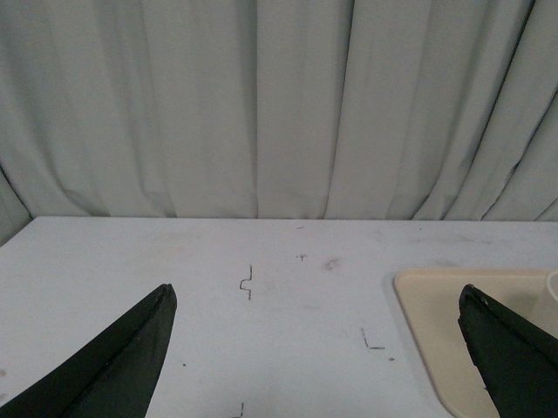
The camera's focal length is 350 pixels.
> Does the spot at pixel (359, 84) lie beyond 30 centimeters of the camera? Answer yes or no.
yes
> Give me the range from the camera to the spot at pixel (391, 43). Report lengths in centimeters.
44.6 centimeters or so.
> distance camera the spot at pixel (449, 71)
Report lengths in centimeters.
I'd estimate 48.6 centimeters.
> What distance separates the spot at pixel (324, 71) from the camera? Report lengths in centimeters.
Roughly 46.6 centimeters.
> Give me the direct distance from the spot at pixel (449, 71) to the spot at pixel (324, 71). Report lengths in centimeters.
The distance is about 18.0 centimeters.
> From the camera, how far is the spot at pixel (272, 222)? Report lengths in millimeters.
The spot at pixel (272, 222) sits about 631 millimeters away.
